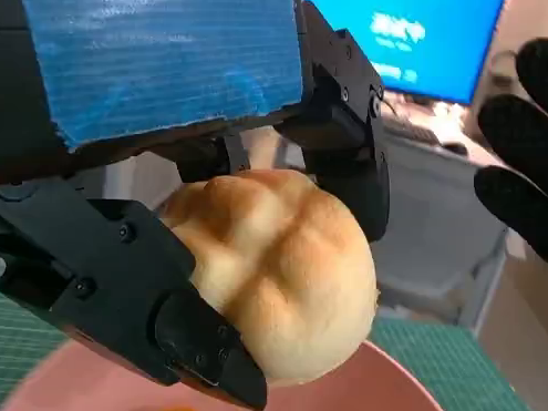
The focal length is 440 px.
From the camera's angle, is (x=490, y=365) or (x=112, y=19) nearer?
(x=112, y=19)

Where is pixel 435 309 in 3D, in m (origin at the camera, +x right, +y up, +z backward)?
(0.389, -0.250, -1.028)

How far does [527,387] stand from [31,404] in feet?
6.088

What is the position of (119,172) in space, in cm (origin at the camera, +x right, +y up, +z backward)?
(-52.7, 11.5, -151.7)

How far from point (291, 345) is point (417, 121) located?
3.931 feet

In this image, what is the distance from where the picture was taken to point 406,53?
105.2 centimetres

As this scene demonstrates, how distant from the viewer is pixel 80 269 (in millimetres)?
85

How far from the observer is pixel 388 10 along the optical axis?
39.94 inches

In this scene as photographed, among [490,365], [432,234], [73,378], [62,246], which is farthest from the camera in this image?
[432,234]

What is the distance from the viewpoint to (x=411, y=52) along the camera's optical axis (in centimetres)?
105.3

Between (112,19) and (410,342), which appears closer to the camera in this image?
(112,19)

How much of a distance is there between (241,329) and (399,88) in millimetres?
1072

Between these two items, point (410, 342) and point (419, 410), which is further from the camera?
point (410, 342)

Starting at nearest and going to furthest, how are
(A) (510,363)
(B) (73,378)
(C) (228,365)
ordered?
(C) (228,365)
(B) (73,378)
(A) (510,363)

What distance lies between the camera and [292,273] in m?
0.117

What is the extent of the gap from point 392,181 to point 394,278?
25.3cm

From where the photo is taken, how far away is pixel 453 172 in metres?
0.879

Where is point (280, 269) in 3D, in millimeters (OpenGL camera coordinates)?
(2, -17, -118)

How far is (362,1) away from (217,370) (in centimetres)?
106.3

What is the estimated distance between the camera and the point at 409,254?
0.981m

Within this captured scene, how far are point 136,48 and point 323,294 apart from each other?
0.079 metres

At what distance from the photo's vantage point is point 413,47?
104.8 cm

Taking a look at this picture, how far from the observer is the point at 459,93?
110.6 cm
